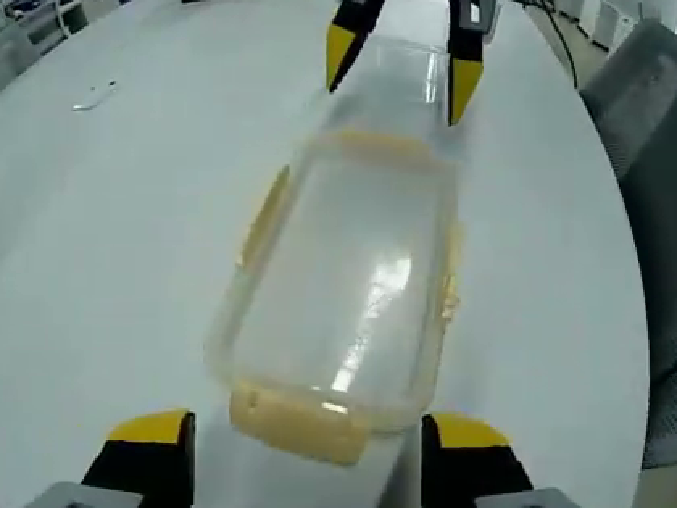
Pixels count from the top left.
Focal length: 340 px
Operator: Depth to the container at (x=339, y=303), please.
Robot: about 17.1 centimetres
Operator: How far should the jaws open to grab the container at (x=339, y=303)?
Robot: about 11.4 centimetres
